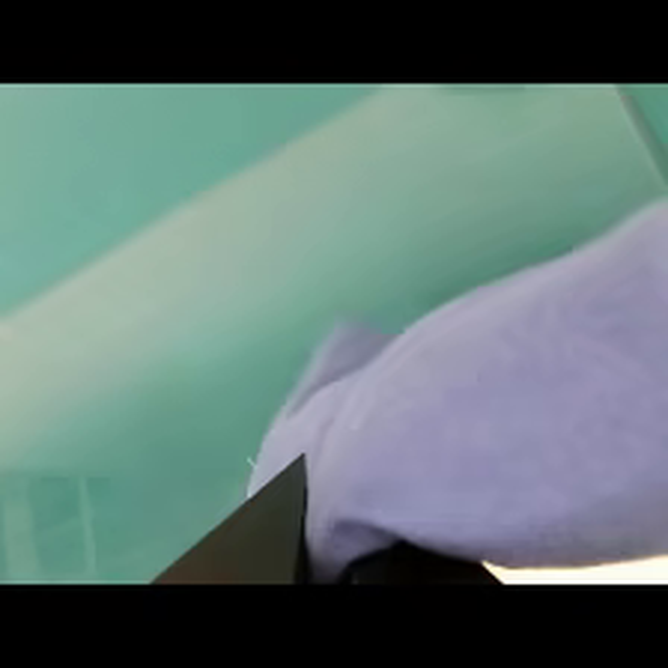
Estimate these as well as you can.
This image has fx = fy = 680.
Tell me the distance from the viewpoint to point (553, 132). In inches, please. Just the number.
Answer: 14.8
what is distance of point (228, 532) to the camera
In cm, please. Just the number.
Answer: 11.9
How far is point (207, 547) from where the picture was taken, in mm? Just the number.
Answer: 115
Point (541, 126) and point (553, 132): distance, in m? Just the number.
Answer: 0.007
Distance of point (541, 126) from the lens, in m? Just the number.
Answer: 0.377
